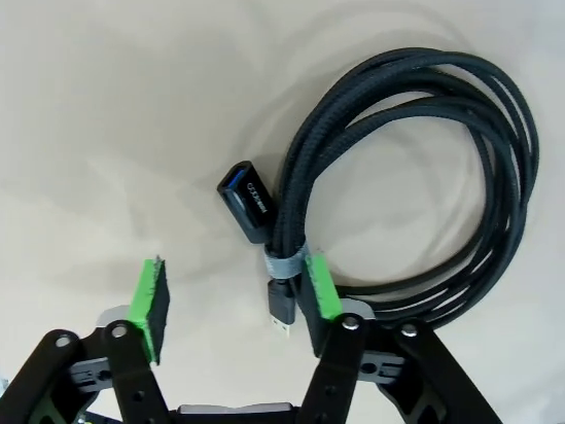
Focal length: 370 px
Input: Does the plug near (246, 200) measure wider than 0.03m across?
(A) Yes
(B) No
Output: (B) No
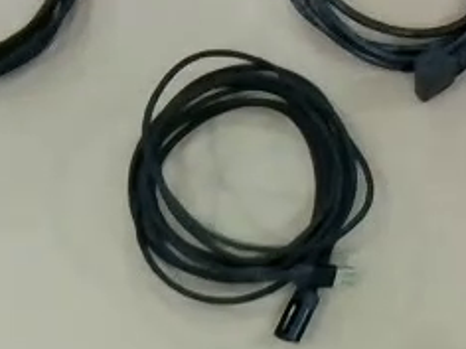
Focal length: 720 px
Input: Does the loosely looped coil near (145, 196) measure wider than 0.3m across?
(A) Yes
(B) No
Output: (B) No
